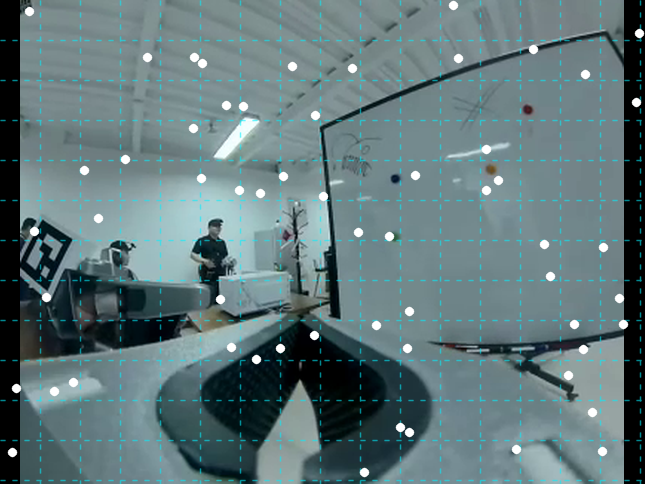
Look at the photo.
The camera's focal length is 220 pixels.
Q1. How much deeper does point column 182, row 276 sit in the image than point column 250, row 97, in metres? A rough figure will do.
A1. Point column 182, row 276 sits deeper in the scene than point column 250, row 97, by 0.9 m.

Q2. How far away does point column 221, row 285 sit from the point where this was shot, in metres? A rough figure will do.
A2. The distance from the camera to point column 221, row 285 is 1.6 m.

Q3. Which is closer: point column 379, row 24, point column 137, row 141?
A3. Of point column 137, row 141 and point column 379, row 24, the one nearer the lens is point column 379, row 24.

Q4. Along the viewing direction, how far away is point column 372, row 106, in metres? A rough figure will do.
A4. From where the picture was taken, point column 372, row 106 is about 0.8 m away.

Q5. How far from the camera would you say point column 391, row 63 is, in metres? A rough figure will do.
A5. The image puts point column 391, row 63 at a depth of 1.8 m.

